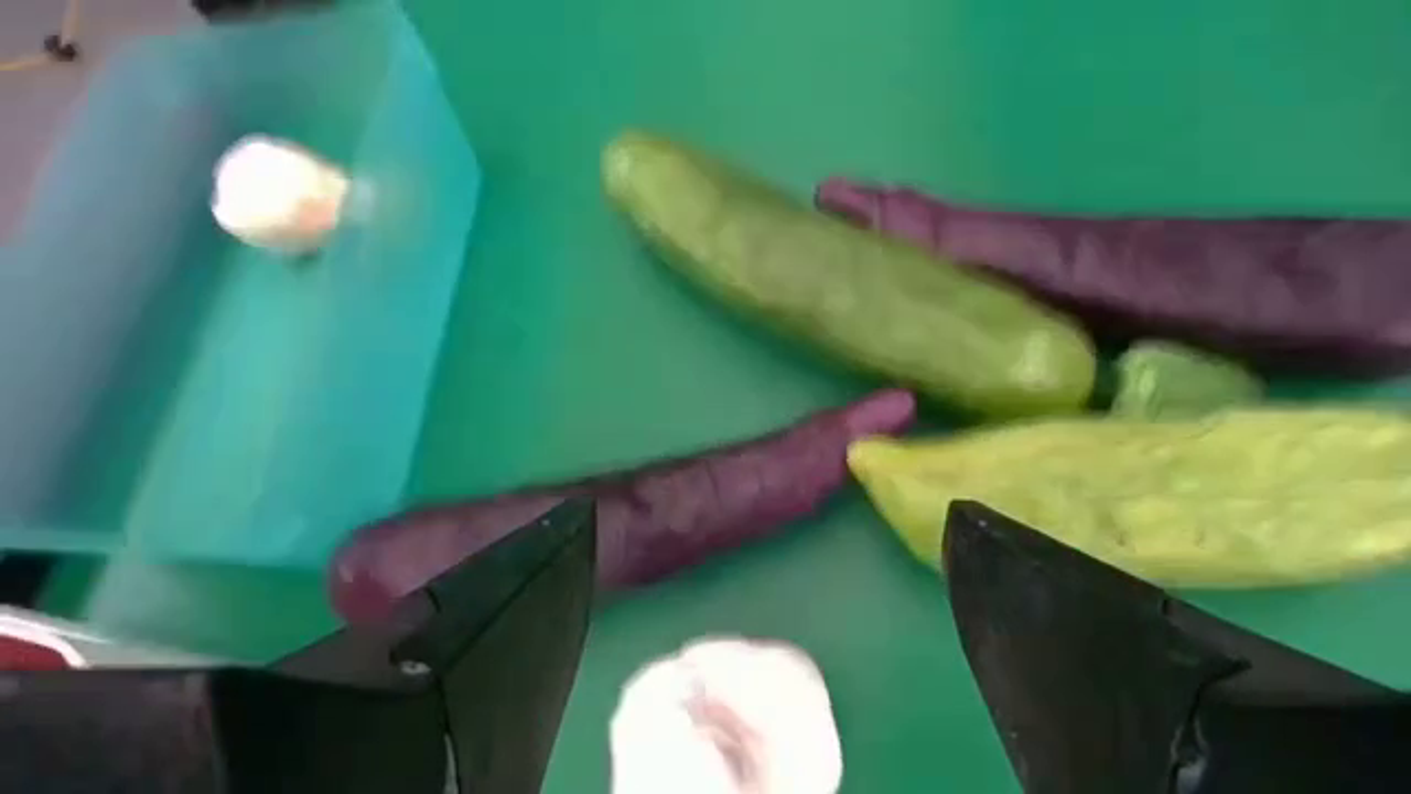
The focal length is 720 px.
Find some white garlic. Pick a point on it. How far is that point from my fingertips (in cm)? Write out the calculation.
Where the fingertips would meet: at (778, 529), depth ~ 11.0 cm
White garlic: at (724, 711), depth ~ 16.4 cm
Forward = object depth - fingertip depth = 16.4 - 11.0 = 5.4 cm
Right of the fingertips ~ -0.7 cm
Down from the fingertips ~ 5.2 cm
Total distance = sqrt(forward**2 + right**2 + down**2) = sqrt(5.4**2 + (-0.7)**2 + 5.2**2) = 7.5 cm
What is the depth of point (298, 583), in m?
0.234
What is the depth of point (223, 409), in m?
0.265
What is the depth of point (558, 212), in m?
0.271
